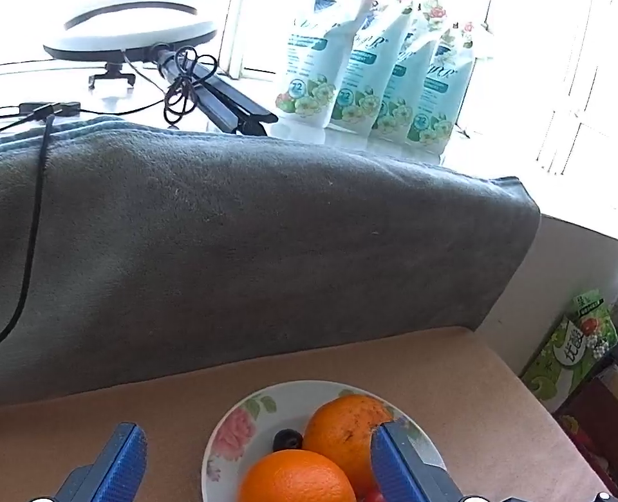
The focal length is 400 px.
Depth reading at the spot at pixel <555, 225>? Looks like 0.487 m.
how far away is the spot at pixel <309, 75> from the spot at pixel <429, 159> Roughly 0.214 m.
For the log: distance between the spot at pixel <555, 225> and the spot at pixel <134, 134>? About 0.531 m, straight-line.
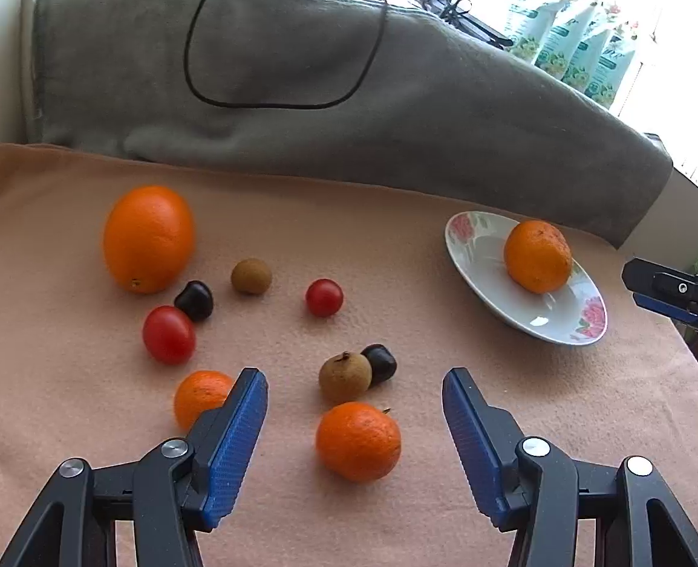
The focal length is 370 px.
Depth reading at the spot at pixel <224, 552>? Looks like 0.128 m.
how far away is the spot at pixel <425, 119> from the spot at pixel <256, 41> Roughly 0.169 m.
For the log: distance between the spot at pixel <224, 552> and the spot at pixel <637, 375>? About 0.378 m, straight-line.
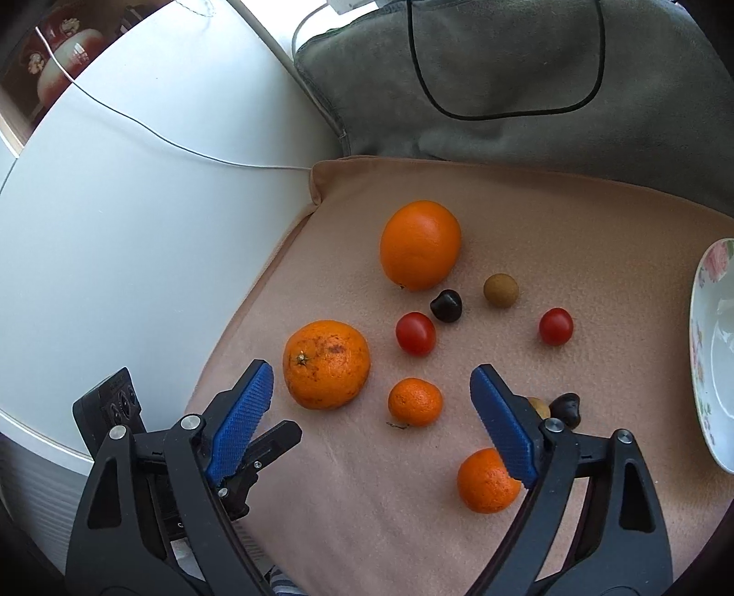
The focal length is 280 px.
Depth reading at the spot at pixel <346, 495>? Looks like 0.172 m.
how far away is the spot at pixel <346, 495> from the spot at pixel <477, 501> Roughly 0.107 m.
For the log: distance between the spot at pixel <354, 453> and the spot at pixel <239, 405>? About 0.144 m, straight-line.
